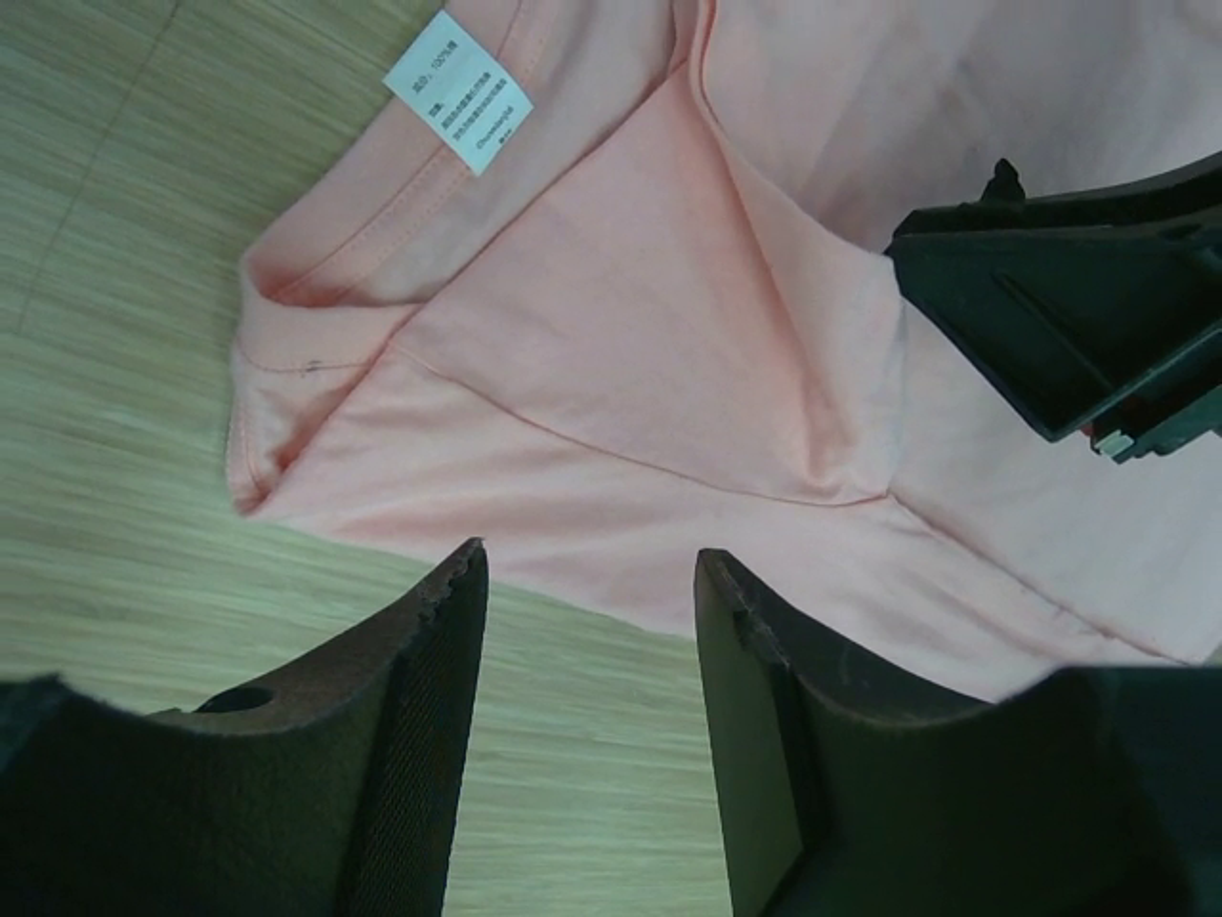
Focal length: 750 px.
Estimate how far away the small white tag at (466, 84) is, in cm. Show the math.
Physical size ≈ 2.4 cm
Edges: (429, 122), (493, 59)
Size in the image = √((493 − 429)² + (122 − 59)²) = 90 px
Distance from the camera = focal length × physical size / size in the image = 750 × 2.4 / 90 = 20.0 cm
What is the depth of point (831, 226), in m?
0.273
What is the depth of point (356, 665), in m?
0.084
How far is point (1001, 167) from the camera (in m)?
0.265
